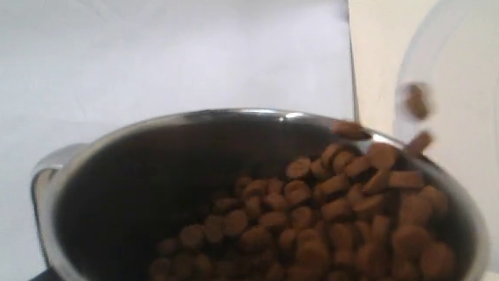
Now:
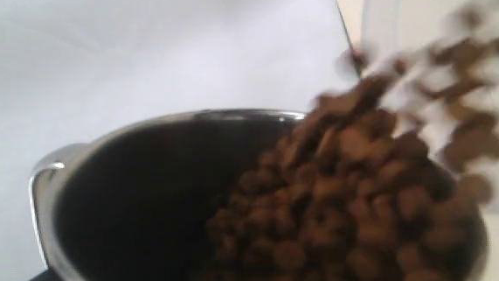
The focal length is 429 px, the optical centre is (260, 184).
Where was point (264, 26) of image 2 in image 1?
[276, 35]
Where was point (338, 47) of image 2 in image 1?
[341, 73]
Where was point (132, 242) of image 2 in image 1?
[131, 221]
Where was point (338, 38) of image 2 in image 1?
[343, 64]
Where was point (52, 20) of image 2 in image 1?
out of view
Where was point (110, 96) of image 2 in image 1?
[110, 65]
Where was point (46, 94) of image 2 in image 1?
[45, 46]
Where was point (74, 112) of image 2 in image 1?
[69, 72]
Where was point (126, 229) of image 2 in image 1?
[129, 207]
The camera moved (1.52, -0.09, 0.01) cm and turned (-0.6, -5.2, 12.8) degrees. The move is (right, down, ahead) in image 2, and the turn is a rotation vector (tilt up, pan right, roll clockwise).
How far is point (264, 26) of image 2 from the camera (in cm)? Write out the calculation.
Same point in image 1: (276, 35)
Lens distortion: small
With the camera's turn undone = (276, 35) rotated by (0.6, 5.2, -12.8) degrees = (281, 25)
Parallax in x = 281 - 264 = 17 px
Pixels from centre = 281 - 260 = 21 px
Depth = (focal length * move right - pixels from centre * move ahead) / parallax = (429 * 1.52 - 21 * 0.01) / 17 = (652.08 - 0.21) / 17 = 651.87 / 17 = 38.3 cm
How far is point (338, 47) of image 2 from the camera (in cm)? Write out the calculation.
Same point in image 1: (341, 73)
Lens distortion: small
With the camera's turn undone = (341, 73) rotated by (0.6, 5.2, -12.8) degrees = (354, 46)
Parallax in x = 354 - 338 = 16 px
Pixels from centre = 354 - 260 = 94 px
Depth = (focal length * move right - pixels from centre * move ahead) / parallax = (429 * 1.52 - 94 * 0.01) / 16 = (652.08 - 0.94) / 16 = 651.14 / 16 = 40.7 cm
